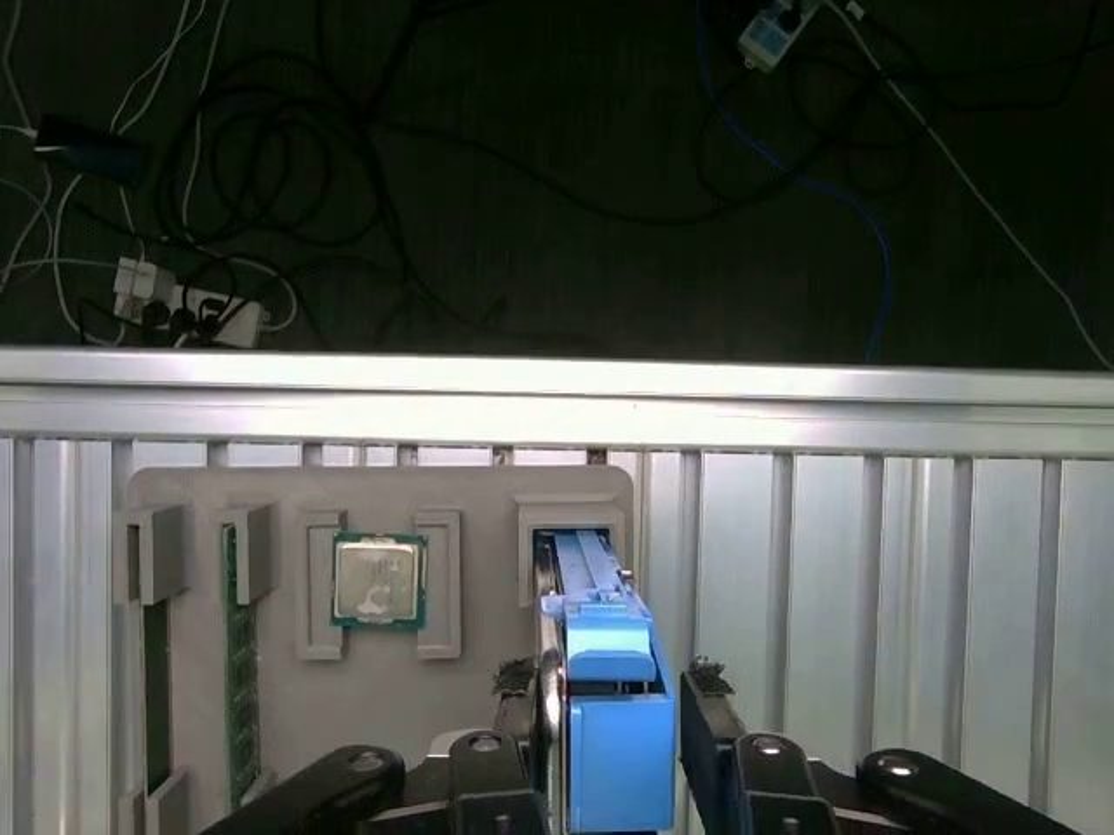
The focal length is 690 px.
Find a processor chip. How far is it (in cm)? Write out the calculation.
Position in the image: (378, 580)
Edge pixels: (332, 578), (423, 582)
Size in the image = sqrt((423 - 332)^2 + (582 - 578)^2) = 91 px
True size: about 3.5 cm
Depth = focal length * true size / size in the image = 690 * 3.5 / 91 = 26.5 cm
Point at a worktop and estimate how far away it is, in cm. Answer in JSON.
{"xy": [871, 592], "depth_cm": 29.3}
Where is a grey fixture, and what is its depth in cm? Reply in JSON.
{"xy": [470, 496], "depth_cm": 27.9}
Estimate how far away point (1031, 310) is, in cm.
112.2
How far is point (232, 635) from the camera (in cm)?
25.7
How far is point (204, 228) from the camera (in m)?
1.083
